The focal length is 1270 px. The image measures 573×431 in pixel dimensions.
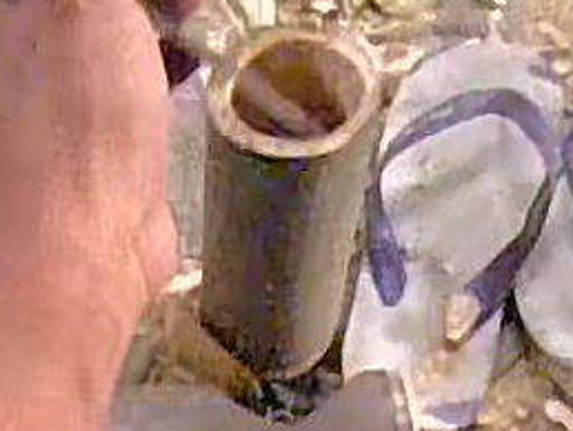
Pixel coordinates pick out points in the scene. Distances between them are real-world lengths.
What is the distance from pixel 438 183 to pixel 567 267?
0.086m

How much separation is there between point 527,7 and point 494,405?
0.897ft

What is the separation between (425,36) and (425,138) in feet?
0.316

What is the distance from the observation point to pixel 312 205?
2.155ft

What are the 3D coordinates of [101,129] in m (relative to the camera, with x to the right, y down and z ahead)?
(-0.045, -0.021, 0.312)

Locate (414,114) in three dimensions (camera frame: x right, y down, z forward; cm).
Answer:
(7.5, -5.9, 74.3)

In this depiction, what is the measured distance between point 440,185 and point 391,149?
3.4 centimetres

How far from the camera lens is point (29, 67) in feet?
1.044

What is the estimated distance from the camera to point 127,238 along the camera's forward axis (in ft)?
1.043

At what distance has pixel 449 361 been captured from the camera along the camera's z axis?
0.681m

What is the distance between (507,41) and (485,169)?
110 millimetres

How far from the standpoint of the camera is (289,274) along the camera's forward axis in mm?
657

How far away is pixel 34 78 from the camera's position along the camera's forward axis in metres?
0.317

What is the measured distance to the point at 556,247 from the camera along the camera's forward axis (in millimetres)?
692

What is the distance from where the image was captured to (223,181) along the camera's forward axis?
0.646m

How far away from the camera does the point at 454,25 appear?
2.613ft

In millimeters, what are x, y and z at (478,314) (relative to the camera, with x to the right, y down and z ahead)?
(104, 53, 689)

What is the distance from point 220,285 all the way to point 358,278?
0.083 meters
